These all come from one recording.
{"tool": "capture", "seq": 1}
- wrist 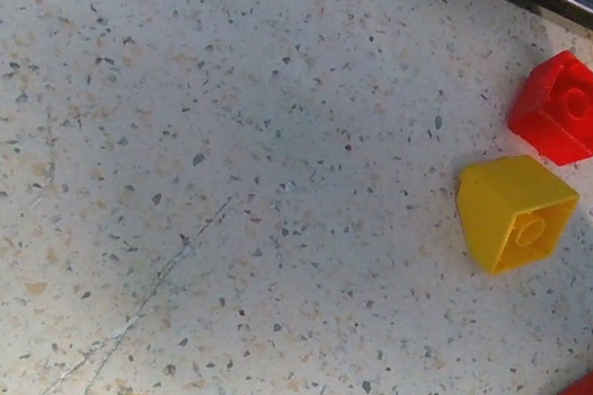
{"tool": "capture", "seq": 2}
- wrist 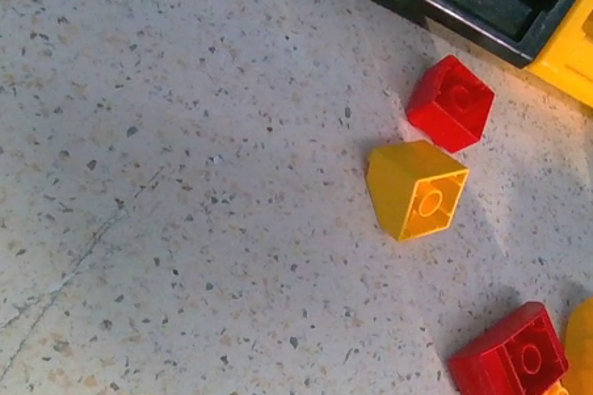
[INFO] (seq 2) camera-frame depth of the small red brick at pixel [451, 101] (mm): 237
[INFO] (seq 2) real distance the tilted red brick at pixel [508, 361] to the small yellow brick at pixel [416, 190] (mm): 84
